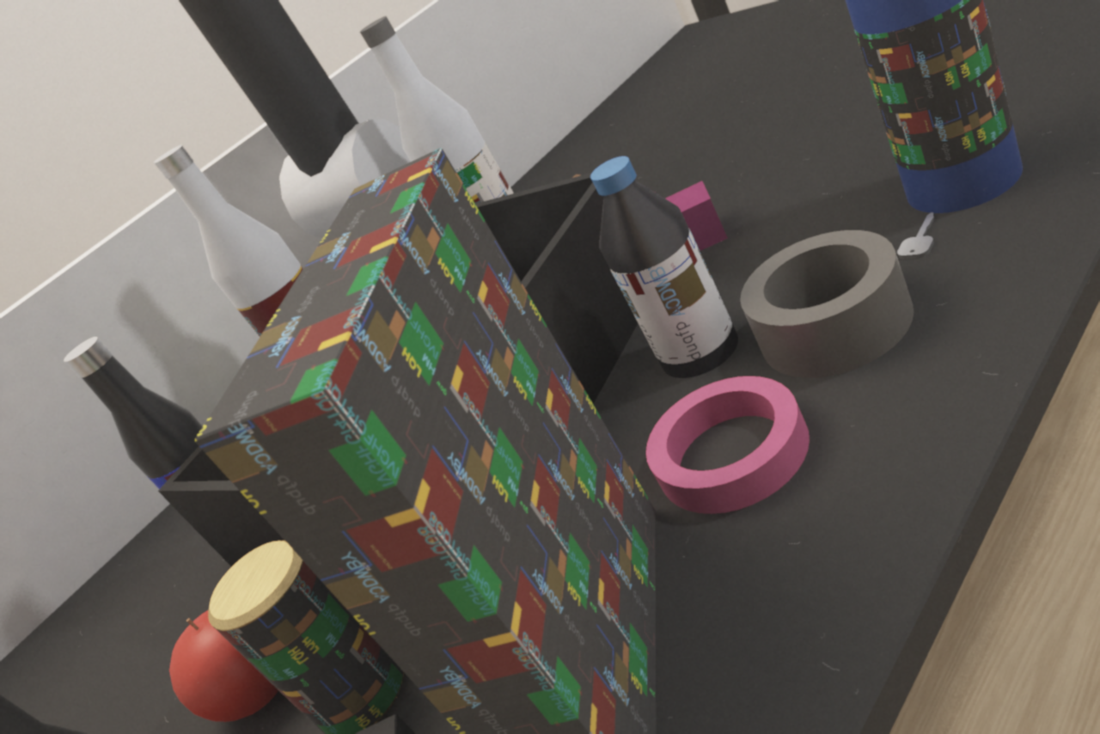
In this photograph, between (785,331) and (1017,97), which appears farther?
(1017,97)

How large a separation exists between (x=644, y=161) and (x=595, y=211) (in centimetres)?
35.9

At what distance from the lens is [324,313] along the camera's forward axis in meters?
0.355

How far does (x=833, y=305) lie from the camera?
1.993ft

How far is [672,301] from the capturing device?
666mm

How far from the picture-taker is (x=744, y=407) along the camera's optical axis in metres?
0.633

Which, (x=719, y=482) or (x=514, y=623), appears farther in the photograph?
(x=719, y=482)

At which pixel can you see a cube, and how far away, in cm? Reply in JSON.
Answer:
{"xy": [699, 215], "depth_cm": 83.8}

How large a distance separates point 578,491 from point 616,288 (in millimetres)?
330

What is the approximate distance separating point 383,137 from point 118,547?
0.516 metres

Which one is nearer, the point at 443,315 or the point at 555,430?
the point at 443,315

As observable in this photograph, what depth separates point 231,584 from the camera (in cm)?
54.5

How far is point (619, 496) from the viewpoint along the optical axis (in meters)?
0.545

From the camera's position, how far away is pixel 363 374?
326 mm

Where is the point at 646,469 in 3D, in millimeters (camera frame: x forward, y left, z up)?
(643, -69, -73)

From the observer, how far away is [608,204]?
2.133ft

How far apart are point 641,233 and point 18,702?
68.3 centimetres

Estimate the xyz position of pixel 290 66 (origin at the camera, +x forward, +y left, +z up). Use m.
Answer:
(0.895, 0.257, 0.298)
